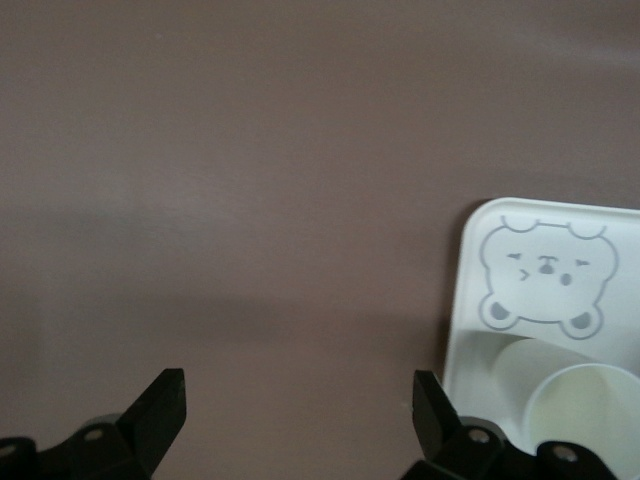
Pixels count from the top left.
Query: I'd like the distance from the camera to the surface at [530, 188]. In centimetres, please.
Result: 30.0 centimetres
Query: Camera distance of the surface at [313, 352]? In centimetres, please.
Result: 32.0 centimetres
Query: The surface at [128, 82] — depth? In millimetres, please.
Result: 322 millimetres
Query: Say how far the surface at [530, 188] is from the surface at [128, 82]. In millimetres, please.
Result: 338 millimetres
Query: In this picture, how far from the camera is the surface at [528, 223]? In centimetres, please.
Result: 29.8 centimetres
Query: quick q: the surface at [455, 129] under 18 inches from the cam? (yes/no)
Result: yes
